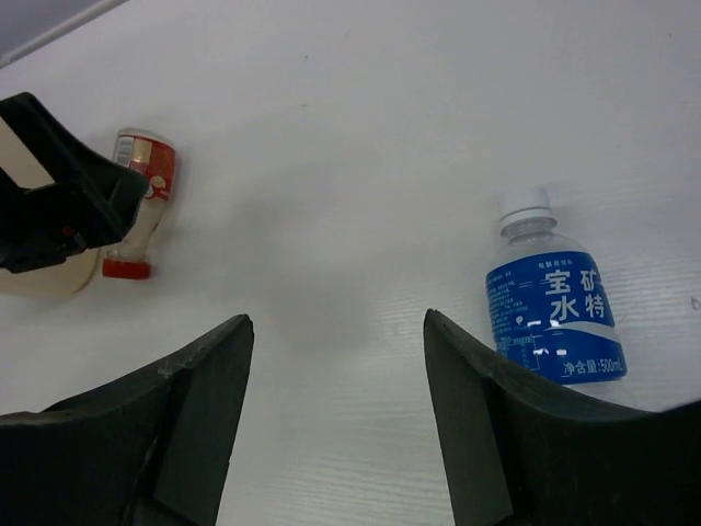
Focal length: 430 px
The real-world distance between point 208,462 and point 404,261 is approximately 239 millimetres.
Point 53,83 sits 618 millimetres from the camera.
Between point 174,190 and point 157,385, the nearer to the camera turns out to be point 157,385.
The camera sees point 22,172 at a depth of 407 millimetres.
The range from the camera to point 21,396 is 490 millimetres.
